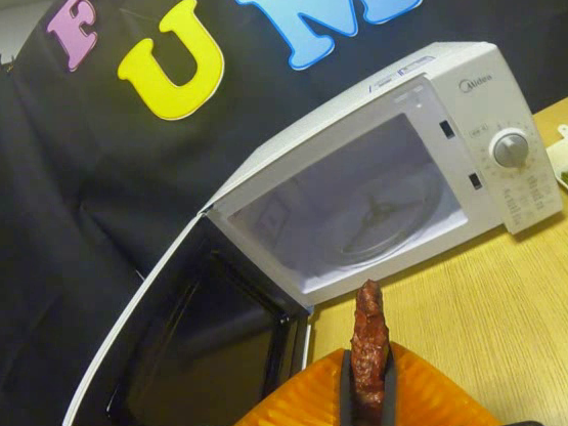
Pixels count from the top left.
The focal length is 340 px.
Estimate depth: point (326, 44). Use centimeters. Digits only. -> 65.3
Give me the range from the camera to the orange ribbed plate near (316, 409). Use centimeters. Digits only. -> 8.7
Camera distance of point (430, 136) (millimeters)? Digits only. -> 296
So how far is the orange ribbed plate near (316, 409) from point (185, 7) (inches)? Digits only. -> 36.1
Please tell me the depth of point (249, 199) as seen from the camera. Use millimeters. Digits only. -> 388
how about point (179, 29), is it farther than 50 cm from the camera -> yes
